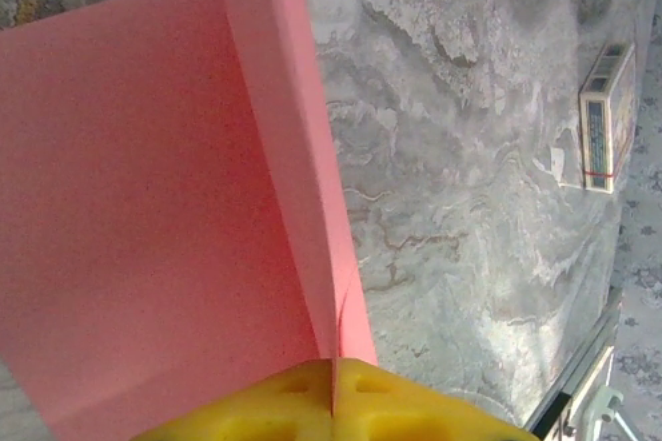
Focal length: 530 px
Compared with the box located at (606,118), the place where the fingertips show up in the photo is lower.
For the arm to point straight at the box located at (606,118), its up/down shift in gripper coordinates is 3.0 cm down.
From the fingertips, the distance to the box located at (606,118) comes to 31.4 cm.
